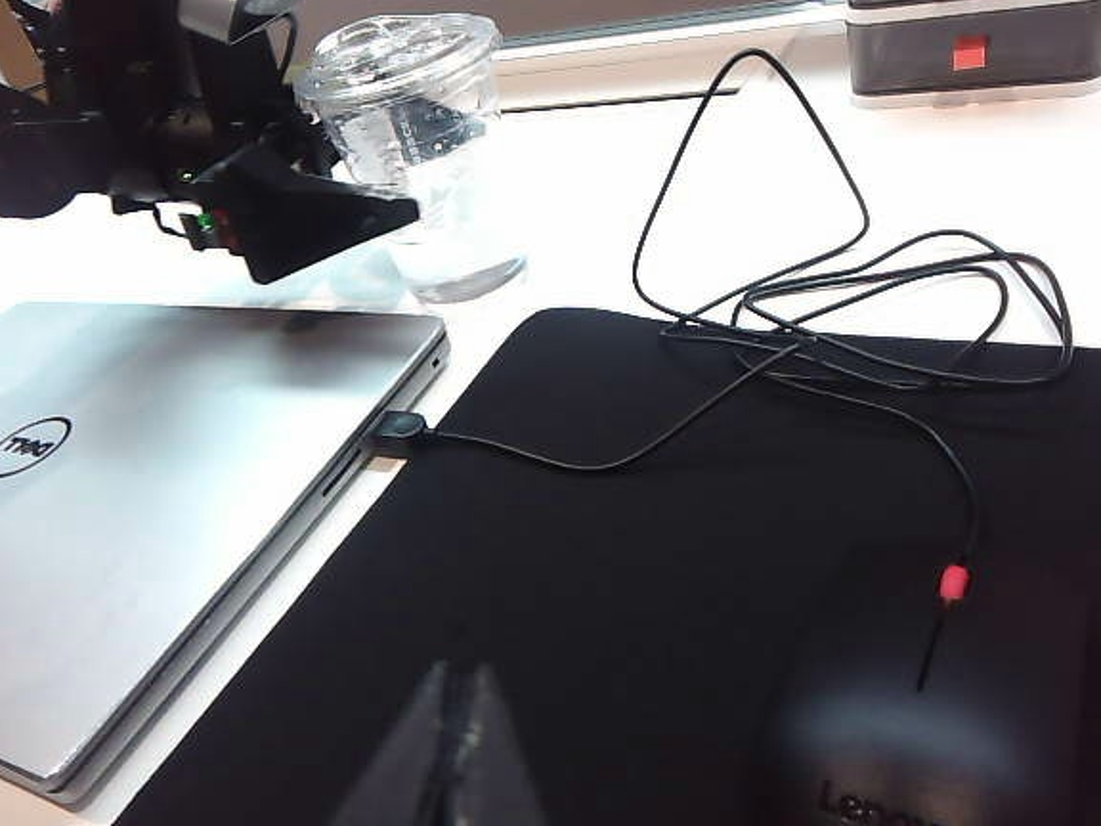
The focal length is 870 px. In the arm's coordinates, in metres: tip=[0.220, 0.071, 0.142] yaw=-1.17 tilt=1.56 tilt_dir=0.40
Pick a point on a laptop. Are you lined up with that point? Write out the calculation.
Laptop: at (136, 484)
Spot straight below the gripper: below the picture
Error right in the picture: about -0.184 m
Error up in the picture: about 0.203 m
Picture right, in the arm's axes = (cos(yaw), sin(yaw)) = (cos(-1.17), sin(-1.17)) = (0.390, -0.921)
Picture up, in the arm's axes = (-sin(yaw), cos(yaw)) = (0.921, 0.390)
Move = error right * picture right + error up * picture up = -0.184 * (0.390, -0.921) + 0.203 * (0.921, 0.390) = (0.115, 0.249) m
Goal = tip + move = (0.220, 0.071) + (0.115, 0.249) = (0.335, 0.320) m
Distance to move = sqrt(0.115^2 + 0.249^2) = 0.274 m
Lined up (within 0.02 m)? 0.274 >= 0.02, so no
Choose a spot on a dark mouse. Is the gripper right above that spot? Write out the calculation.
Dark mouse: at (918, 750)
Spot straight below the gripper: below the picture
Error right in the picture: about 0.063 m
Error up in the picture: about 0.047 m
Picture right, in the arm's axes = (cos(yaw), sin(yaw)) = (cos(-1.17), sin(-1.17)) = (0.390, -0.921)
Picture up, in the arm's axes = (-sin(yaw), cos(yaw)) = (0.921, 0.390)
Move = error right * picture right + error up * picture up = 0.063 * (0.390, -0.921) + 0.047 * (0.921, 0.390) = (0.068, -0.040) m
Goal = tip + move = (0.220, 0.071) + (0.068, -0.040) = (0.288, 0.031) m
Distance to move = sqrt(0.068^2 + (-0.040)^2) = 0.079 m
Lined up (within 0.02 m)? 0.079 >= 0.02, so no
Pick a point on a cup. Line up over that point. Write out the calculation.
Cup: at (411, 121)
Spot straight below the gripper: below the picture
Error right in the picture: about -0.061 m
Error up in the picture: about 0.317 m
Picture right, in the arm's axes = (cos(yaw), sin(yaw)) = (cos(-1.17), sin(-1.17)) = (0.390, -0.921)
Picture up, in the arm's axes = (-sin(yaw), cos(yaw)) = (0.921, 0.390)
Move = error right * picture right + error up * picture up = -0.061 * (0.390, -0.921) + 0.317 * (0.921, 0.390) = (0.268, 0.180) m
Goal = tip + move = (0.220, 0.071) + (0.268, 0.180) = (0.488, 0.251) m
Distance to move = sqrt(0.268^2 + 0.180^2) = 0.323 m
Lined up already (within 0.02 m)? 0.323 >= 0.02, so no
